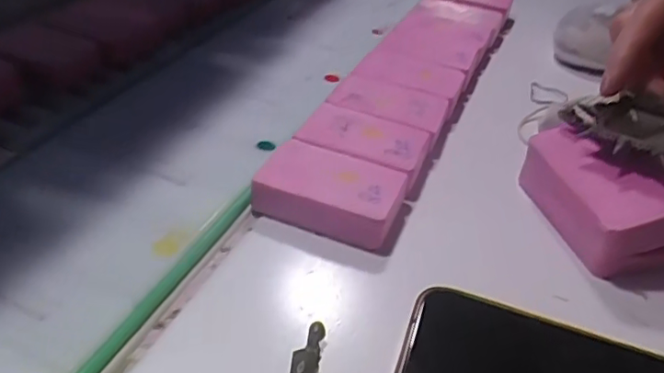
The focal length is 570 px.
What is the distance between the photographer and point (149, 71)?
38.5 centimetres

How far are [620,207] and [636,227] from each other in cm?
1.2

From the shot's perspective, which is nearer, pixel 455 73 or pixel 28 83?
pixel 28 83

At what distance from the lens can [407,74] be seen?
0.373 meters

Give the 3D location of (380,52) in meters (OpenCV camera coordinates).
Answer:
(0.033, -0.093, 0.401)

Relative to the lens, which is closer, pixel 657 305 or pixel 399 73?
pixel 657 305

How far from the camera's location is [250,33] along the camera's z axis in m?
0.445

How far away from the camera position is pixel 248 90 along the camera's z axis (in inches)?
14.32

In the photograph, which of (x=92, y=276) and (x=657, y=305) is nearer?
(x=92, y=276)

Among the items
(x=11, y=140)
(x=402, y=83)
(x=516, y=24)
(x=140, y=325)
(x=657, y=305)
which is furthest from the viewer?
(x=516, y=24)

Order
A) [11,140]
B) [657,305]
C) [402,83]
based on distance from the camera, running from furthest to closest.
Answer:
[402,83] > [11,140] > [657,305]

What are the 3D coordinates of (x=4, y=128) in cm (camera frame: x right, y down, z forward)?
(-18.5, -3.3, 31.4)

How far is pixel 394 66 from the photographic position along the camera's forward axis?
0.384 m

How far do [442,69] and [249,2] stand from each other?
18.4cm

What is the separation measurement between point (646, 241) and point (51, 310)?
0.824ft

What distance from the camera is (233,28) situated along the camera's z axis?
17.45 inches

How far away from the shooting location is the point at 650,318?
0.256 m

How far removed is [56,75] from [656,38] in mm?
333

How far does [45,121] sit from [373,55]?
215 mm

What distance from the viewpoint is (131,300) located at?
0.737ft

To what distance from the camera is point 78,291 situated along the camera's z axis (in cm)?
22.3

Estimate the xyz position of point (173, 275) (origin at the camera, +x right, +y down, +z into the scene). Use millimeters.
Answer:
(-67, 37, 238)

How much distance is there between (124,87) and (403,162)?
190mm
